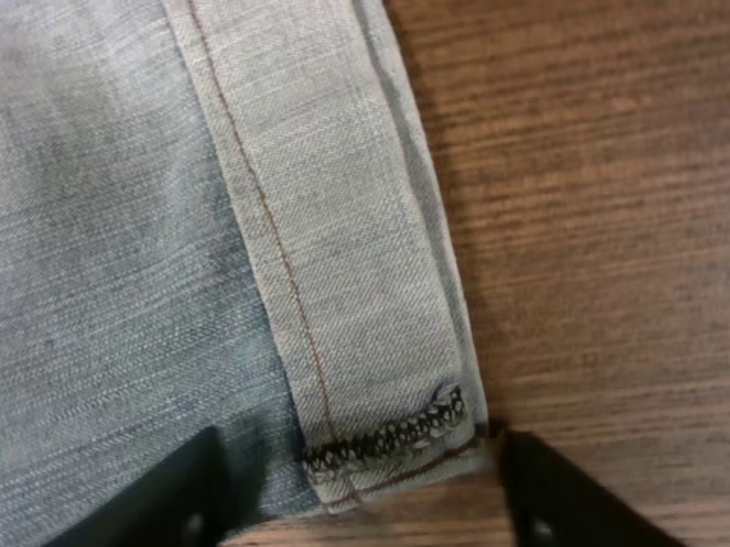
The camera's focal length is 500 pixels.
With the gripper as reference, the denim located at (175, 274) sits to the left.
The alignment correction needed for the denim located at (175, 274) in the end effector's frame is 4.0 centimetres left and 2.9 centimetres up.
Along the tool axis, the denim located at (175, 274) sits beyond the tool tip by 1.8 centimetres.
